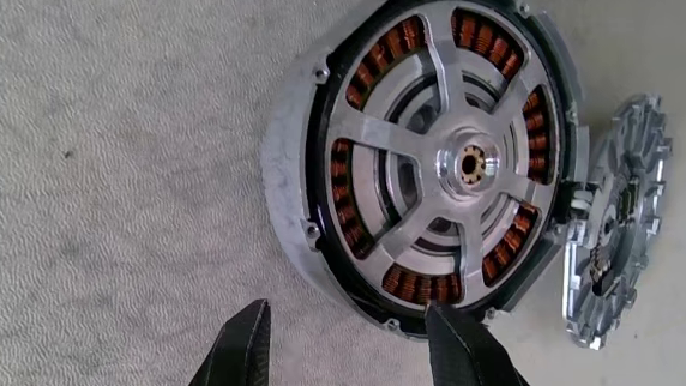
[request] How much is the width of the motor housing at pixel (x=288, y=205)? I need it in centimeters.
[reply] Something like 9.6 cm.
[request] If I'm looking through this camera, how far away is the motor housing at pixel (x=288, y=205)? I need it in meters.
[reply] 0.114 m, roughly.
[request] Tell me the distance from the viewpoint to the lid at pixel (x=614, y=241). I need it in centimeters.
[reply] I'd say 18.3 cm.
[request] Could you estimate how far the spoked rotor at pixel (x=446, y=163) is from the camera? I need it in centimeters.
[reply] Close to 12.3 cm.
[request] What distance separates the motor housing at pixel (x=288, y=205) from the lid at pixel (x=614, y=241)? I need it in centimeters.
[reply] They're about 14.2 cm apart.
